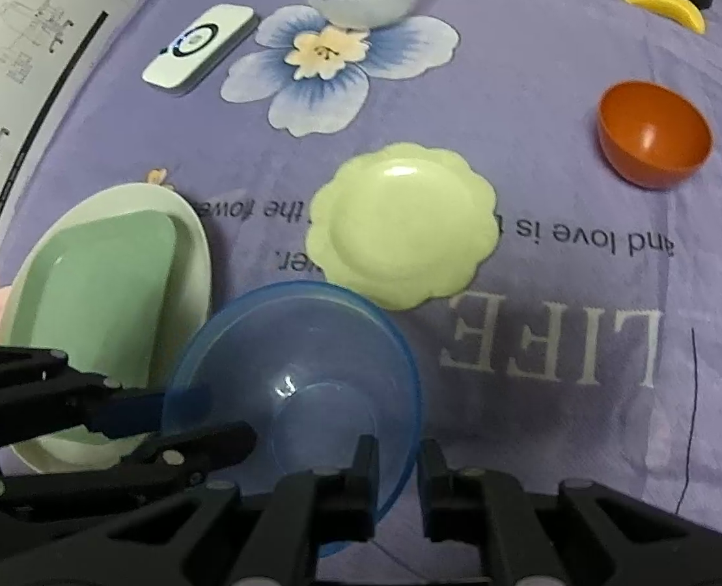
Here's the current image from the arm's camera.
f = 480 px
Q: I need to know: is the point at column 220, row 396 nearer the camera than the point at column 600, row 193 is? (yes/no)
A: Yes
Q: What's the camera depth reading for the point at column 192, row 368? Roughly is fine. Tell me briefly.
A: I'd estimate 17 cm.
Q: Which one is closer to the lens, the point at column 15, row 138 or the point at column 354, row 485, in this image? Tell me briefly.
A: The point at column 354, row 485, by the look of it.
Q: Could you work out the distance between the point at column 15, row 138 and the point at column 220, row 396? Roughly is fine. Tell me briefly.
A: Estimated: 39 cm.
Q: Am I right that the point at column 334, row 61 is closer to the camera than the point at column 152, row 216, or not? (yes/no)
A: No
